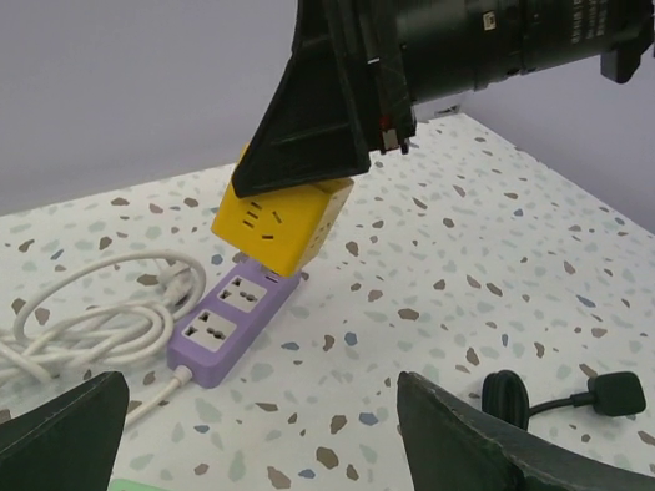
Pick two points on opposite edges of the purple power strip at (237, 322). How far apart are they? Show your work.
Real span ≈ 5.5 cm
Endpoints: (205, 296), (256, 337)
Span in the image = √((256 − 205)² + (337 − 296)²) = 65 px
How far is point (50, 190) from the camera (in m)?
0.534
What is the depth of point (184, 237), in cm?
50.9
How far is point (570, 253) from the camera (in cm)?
57.6
